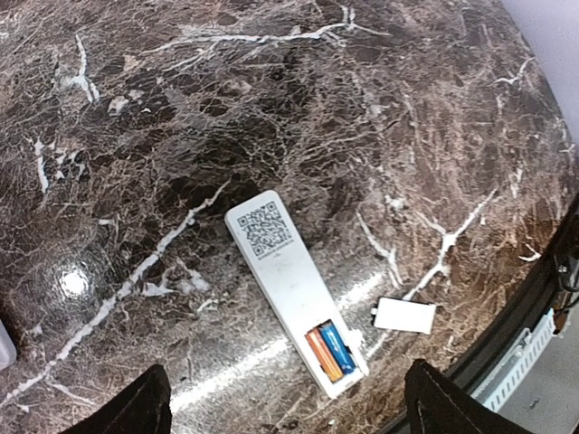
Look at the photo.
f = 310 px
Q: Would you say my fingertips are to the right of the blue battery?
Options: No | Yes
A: No
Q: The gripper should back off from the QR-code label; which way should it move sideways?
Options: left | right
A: right
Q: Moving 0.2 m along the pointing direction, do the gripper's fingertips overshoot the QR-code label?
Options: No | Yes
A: Yes
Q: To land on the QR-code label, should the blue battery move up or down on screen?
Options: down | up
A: up
